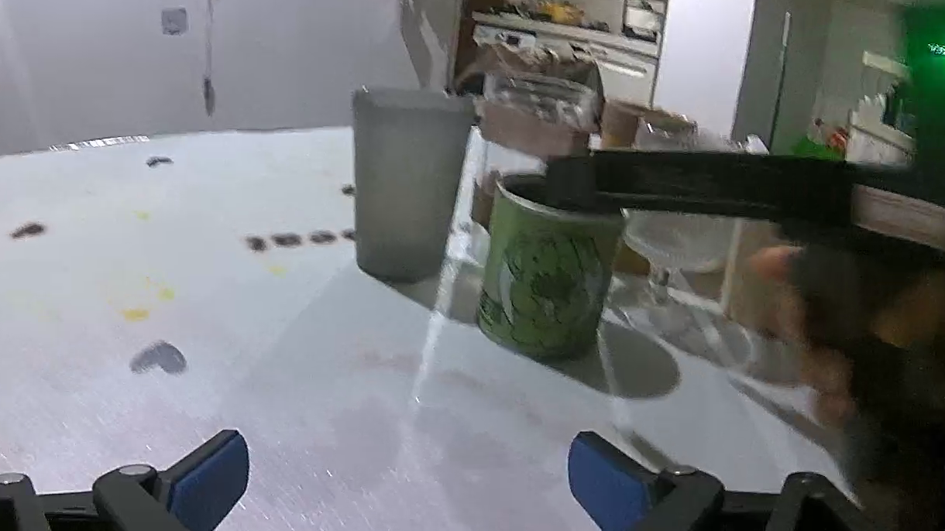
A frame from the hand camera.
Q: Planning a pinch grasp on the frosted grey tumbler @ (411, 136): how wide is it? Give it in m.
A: My estimate is 0.062 metres.
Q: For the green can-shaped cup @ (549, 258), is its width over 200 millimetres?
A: No.
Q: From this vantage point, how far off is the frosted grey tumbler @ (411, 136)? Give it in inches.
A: It's 12.4 inches away.
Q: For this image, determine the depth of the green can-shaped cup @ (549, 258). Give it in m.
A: Estimated at 0.275 metres.
